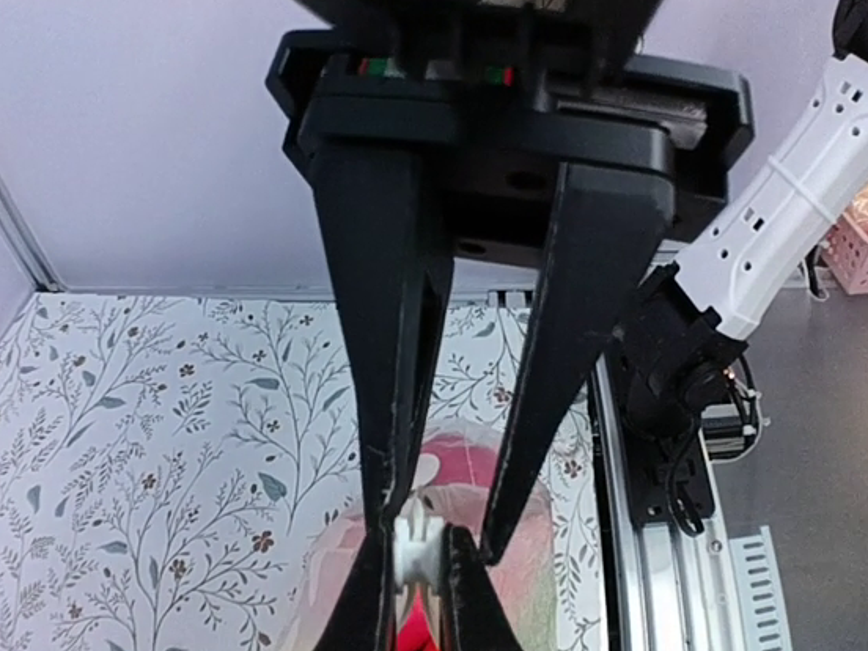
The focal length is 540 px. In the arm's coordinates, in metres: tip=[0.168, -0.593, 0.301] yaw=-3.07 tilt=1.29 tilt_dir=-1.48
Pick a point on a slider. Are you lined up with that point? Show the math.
Slider: pixel (423, 555)
Going straight down, the gripper lands at: (417, 549)
Error right in the picture ≈ 0.002 m
Error up in the picture ≈ -0.003 m
Picture right, in the arm's axes = (cos(yaw), sin(yaw)) = (cos(-3.07), sin(-3.07)) = (-0.997, -0.072)
Picture up, in the arm's axes = (-sin(yaw), cos(yaw)) = (0.072, -0.997)
Move = error right × picture right + error up × picture up = 0.002 × (-0.997, -0.072) + (-0.003) × (0.072, -0.997) = (-0.002, 0.003) m
New position = tip + move = (0.168, -0.593) + (-0.002, 0.003) = (0.166, -0.590) m
Length of the move = √((-0.002)² + 0.003²) = 0.004 m
Lined up (within 0.02 m)? 0.004 < 0.02, so yes
